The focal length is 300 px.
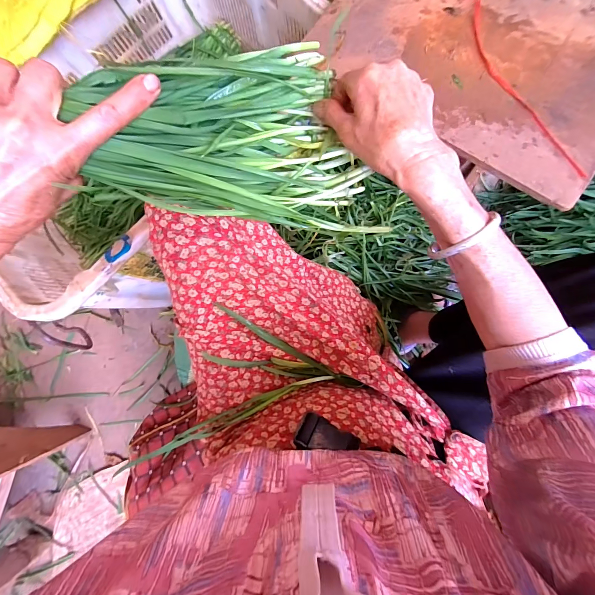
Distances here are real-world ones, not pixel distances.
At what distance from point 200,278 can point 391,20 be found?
1.545 feet

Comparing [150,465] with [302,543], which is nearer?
[302,543]

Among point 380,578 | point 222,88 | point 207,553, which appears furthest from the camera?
point 222,88

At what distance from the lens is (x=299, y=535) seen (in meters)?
0.191

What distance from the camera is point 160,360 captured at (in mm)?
807

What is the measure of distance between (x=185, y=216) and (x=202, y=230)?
0.085ft

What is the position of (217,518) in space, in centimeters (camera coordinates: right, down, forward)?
(-5.6, 15.8, 22.7)

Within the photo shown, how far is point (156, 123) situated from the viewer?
0.729 ft

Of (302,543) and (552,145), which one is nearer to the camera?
(302,543)

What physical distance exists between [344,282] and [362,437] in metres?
0.292

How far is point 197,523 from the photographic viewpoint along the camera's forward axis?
0.219 m

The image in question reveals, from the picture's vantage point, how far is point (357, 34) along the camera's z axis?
0.419 metres

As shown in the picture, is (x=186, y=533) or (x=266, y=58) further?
(x=266, y=58)

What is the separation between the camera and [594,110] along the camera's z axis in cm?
38.1

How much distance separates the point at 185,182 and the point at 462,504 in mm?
321

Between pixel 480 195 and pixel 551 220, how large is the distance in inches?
6.65

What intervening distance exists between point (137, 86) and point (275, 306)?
257 millimetres

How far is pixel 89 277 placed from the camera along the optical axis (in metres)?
0.444

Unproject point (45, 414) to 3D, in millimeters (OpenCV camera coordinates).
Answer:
(-670, 308, 843)

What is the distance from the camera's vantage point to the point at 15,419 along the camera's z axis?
2.809 ft

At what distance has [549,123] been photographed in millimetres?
379

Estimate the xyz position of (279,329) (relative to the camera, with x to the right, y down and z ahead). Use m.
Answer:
(-0.023, 0.040, 0.406)

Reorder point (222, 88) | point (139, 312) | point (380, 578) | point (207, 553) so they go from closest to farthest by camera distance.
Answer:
point (380, 578), point (207, 553), point (222, 88), point (139, 312)
